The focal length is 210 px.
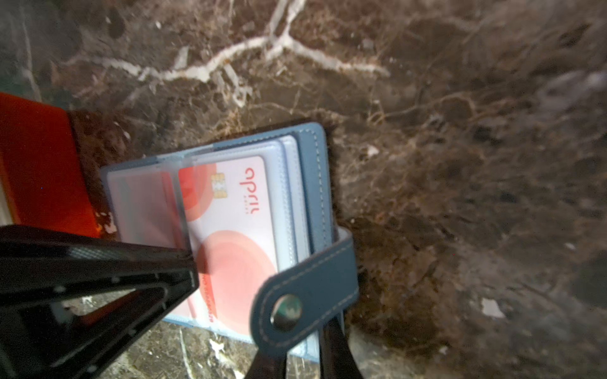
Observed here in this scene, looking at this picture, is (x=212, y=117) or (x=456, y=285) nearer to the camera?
(x=456, y=285)

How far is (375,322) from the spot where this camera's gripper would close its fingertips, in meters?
0.034

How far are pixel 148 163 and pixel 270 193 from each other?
83 mm

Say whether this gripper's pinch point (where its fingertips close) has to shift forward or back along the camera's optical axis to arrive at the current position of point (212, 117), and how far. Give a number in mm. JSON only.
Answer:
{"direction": "forward", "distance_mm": 17}

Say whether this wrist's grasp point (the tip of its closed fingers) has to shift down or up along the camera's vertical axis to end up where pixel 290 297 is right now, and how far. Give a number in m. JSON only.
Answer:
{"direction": "up", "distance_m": 0.024}

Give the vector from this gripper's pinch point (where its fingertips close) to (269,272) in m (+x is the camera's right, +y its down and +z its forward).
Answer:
(-0.013, -0.018, 0.003)

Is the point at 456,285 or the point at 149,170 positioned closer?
the point at 456,285

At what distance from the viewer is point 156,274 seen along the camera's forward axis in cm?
9.9

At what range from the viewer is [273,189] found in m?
0.090

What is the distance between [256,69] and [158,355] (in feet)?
0.679

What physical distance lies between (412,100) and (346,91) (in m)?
0.024

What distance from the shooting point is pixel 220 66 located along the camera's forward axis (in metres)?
0.105

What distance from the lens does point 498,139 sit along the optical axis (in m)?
0.069

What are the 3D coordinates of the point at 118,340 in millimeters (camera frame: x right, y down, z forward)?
(-79, 58, 91)

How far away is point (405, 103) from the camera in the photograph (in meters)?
0.077

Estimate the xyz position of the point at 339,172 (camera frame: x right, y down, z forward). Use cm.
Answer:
(1.6, -0.9, 9.0)

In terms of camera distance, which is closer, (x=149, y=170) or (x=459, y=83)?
(x=459, y=83)

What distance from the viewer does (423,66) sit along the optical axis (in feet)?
0.241

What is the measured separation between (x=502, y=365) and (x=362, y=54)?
119 millimetres

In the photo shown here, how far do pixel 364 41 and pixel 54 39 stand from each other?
8.87 inches

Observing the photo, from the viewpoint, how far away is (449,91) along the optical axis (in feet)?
0.235

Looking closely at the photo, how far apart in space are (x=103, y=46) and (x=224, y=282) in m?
0.161

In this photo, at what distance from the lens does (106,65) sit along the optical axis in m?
0.139

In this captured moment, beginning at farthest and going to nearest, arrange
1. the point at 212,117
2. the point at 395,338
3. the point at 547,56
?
1. the point at 212,117
2. the point at 395,338
3. the point at 547,56

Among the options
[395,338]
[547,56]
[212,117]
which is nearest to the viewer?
[547,56]

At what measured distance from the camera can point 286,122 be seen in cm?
9.6

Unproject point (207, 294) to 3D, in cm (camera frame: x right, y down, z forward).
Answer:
(-5.2, 5.1, 11.8)
